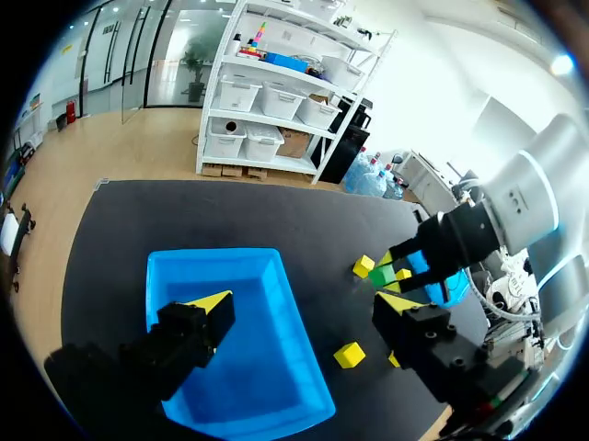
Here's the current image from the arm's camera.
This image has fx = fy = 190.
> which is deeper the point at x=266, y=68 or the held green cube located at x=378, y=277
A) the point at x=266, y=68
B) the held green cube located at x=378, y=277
A
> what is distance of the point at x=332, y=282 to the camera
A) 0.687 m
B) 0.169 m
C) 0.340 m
C
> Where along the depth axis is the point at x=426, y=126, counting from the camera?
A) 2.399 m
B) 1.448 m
A
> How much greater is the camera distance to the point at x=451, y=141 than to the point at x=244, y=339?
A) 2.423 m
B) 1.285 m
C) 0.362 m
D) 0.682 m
A
